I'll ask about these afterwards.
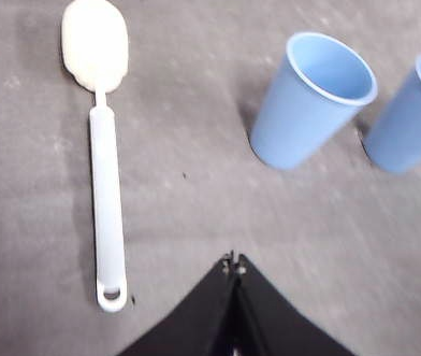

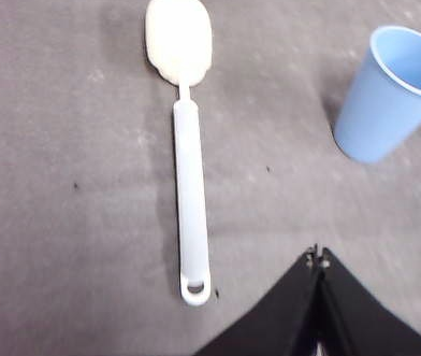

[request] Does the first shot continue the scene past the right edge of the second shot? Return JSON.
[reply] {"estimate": "yes"}
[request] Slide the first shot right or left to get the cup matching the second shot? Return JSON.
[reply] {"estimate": "right"}
